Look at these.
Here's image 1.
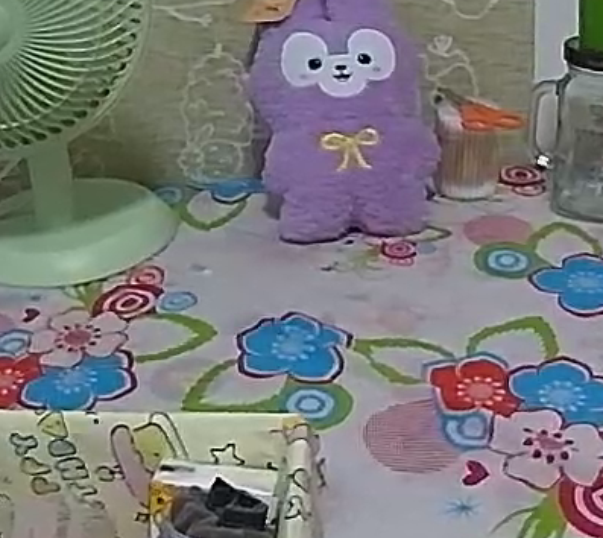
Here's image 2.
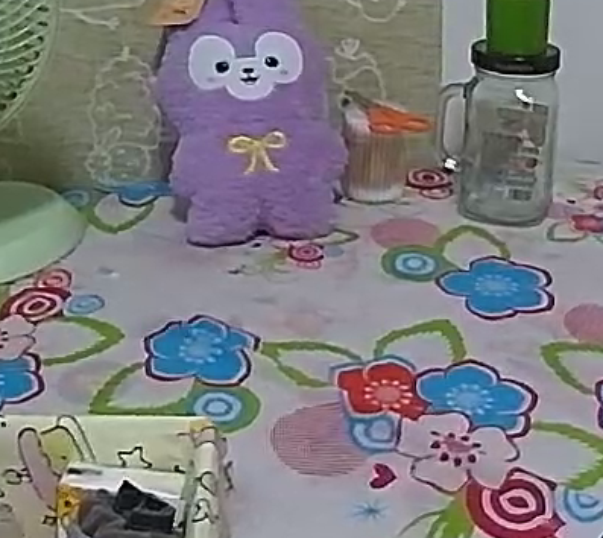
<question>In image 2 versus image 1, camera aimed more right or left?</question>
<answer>Right.</answer>
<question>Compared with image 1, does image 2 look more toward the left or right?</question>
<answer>Right.</answer>
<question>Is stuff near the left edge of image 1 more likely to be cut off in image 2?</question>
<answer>Yes.</answer>
